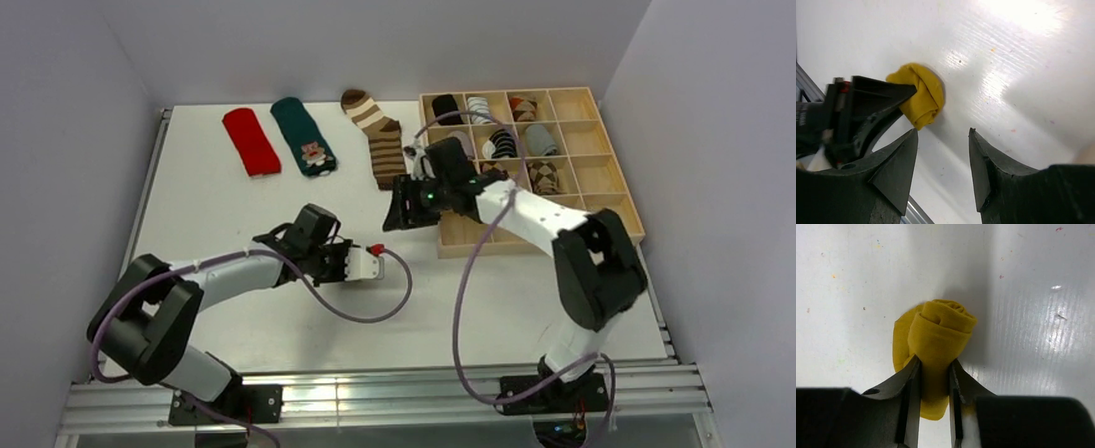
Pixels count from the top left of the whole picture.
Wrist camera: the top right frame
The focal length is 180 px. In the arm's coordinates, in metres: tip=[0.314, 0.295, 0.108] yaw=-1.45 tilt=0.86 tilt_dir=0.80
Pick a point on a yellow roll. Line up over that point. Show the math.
Yellow roll: at (922, 96)
Where the gripper would land: (990, 111)
Offset right in the image ~ -0.088 m
Offset up in the image ~ 0.013 m
Image right, in the arm's axes = (cos(yaw), sin(yaw)) = (cos(-1.45), sin(-1.45)) = (0.121, -0.993)
Image up, in the arm's axes = (-sin(yaw), cos(yaw)) = (0.993, 0.121)
Move = offset right * image right + offset up * image up = -0.088 * (0.121, -0.993) + 0.013 * (0.993, 0.121) = (0.002, 0.089) m
Target = tip + move = (0.314, 0.295) + (0.002, 0.089) = (0.316, 0.384) m
Distance to move = sqrt(0.002**2 + 0.089**2) = 0.089 m
Lined up to begin with (within 0.02 m)? 0.089 >= 0.02, so no
